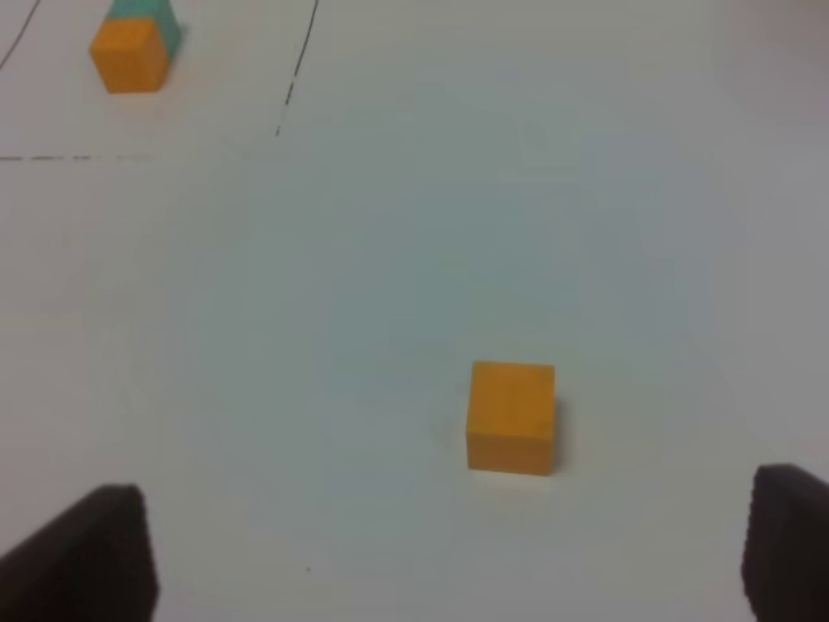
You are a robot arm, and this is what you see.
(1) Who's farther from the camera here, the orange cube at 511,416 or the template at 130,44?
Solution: The template is farther.
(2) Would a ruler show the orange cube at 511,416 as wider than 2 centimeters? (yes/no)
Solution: Yes.
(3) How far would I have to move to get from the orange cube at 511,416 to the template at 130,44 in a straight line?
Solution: They're about 0.409 meters apart.
